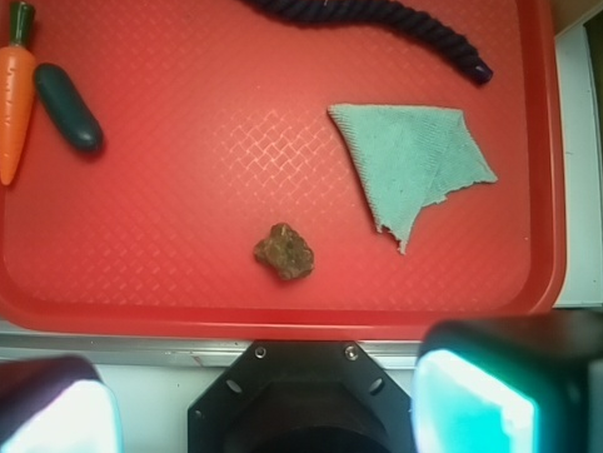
Between the plastic pickle at pixel [66, 106] and the spot at [554, 120], the lens is nearest to the plastic pickle at pixel [66, 106].
The photo places the orange toy carrot at pixel [10, 99] at a depth of 10.0 in.
The distance from the camera to the red tray at pixel [165, 269] is 10.7 in.
The distance from the camera to the pale green cloth at pixel [410, 162] is 11.4 in.
The direct distance between the red tray at pixel [165, 269] and the plastic pickle at pixel [66, 106] works out to 4.9 in.
The distance separating the spot at [312, 48] and the orange toy carrot at pixel [10, 99] is roughly 8.2 in.
